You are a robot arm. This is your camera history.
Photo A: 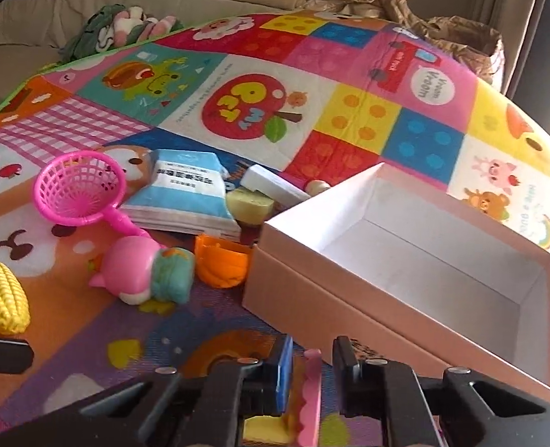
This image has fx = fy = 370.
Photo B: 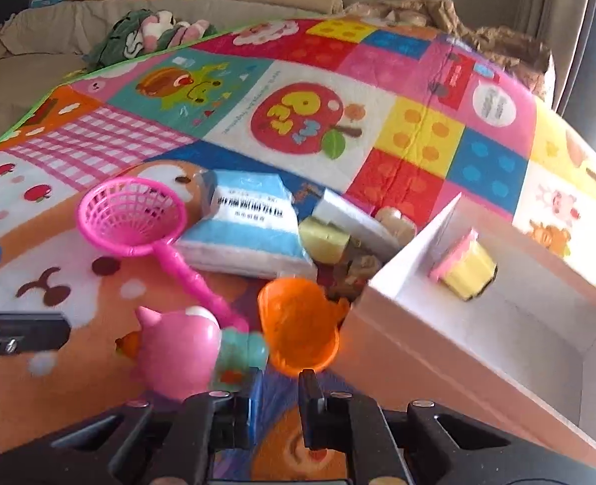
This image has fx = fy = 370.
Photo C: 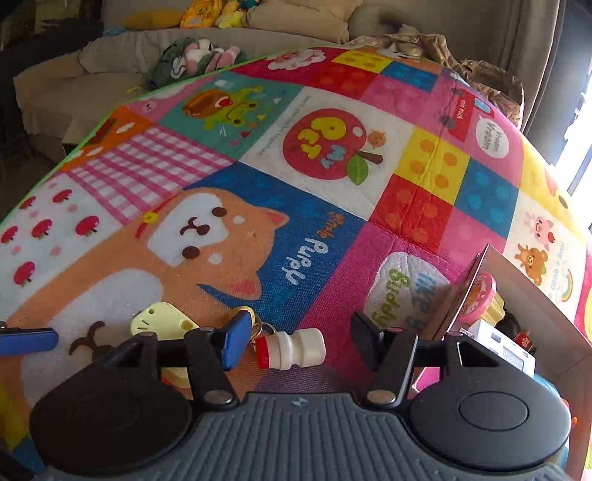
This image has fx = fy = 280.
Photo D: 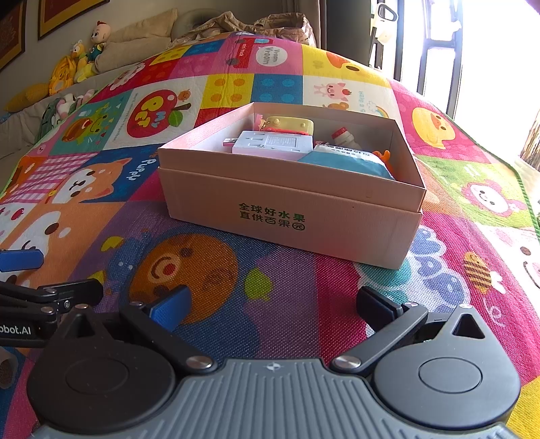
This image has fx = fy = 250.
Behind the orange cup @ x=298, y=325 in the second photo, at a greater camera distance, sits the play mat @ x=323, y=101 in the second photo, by 282 mm.
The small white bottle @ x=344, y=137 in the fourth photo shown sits 301 mm from the camera.
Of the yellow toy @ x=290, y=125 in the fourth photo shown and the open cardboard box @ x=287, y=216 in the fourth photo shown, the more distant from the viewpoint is the yellow toy.
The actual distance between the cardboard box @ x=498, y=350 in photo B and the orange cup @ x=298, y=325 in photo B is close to 173 mm.
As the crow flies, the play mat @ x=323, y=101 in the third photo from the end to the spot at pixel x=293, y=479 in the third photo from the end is 464 mm.
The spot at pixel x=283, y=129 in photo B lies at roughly 482 mm from the camera.
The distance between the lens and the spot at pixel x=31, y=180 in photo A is 339 mm.
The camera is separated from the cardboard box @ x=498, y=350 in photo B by 261 mm.
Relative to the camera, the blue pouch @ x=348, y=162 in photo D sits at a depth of 189 mm.
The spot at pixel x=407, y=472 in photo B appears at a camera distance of 57 mm.
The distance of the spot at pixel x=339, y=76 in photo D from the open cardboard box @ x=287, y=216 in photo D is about 448 mm.
